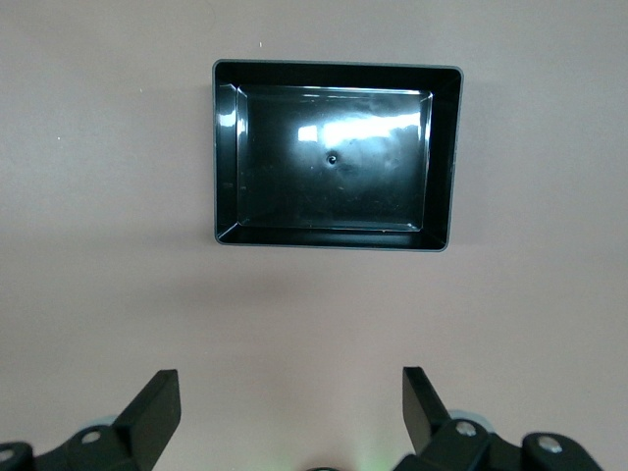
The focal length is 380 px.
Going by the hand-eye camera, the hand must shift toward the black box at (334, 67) up.
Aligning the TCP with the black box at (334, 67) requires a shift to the right.
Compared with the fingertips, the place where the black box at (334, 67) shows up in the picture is higher.
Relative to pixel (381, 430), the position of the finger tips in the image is higher.
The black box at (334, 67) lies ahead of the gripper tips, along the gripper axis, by 35 centimeters.
